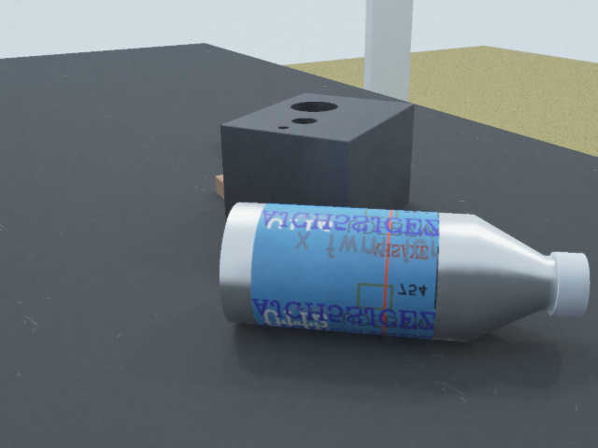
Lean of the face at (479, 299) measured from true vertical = 8°
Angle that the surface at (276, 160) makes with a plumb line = 0°
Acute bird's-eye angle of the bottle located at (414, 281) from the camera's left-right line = 10°
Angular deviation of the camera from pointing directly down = 67°
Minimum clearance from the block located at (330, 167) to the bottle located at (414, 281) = 4.3 centimetres
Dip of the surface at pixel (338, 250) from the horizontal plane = 47°
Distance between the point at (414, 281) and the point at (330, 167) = 11.9 centimetres
